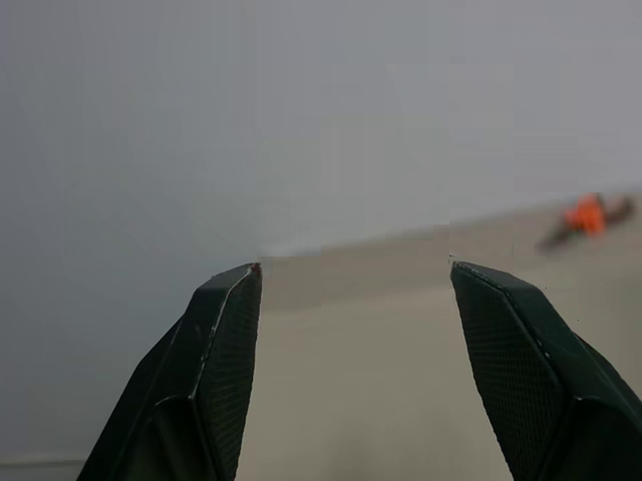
which one is more distant the spot at pixel <27, 332> or the spot at pixel <187, 316>
Return JSON.
Answer:
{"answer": "spot at pixel <27, 332>"}
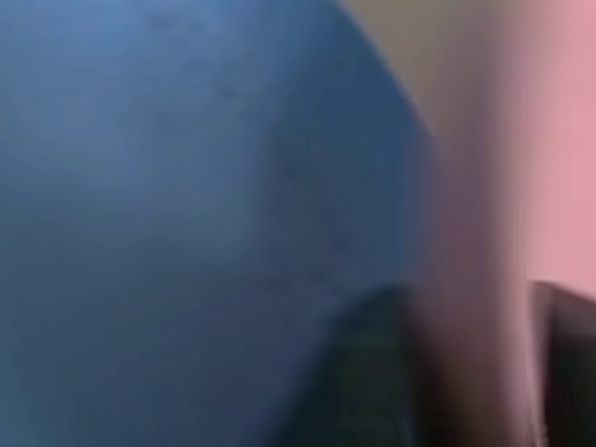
which one is more distant the spot at pixel <425, 405> or the spot at pixel <272, 30>
Return JSON.
Answer:
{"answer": "spot at pixel <272, 30>"}
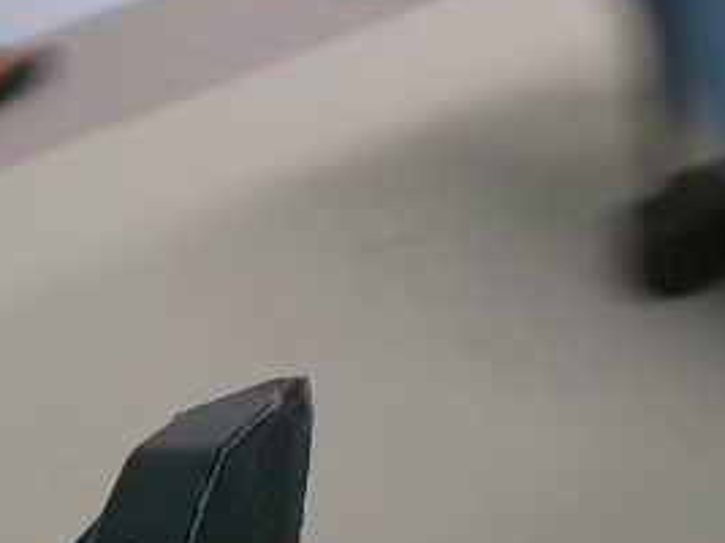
which one is more distant the spot at pixel <628, 297> or the spot at pixel <55, 77>
Return JSON.
Answer:
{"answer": "spot at pixel <55, 77>"}
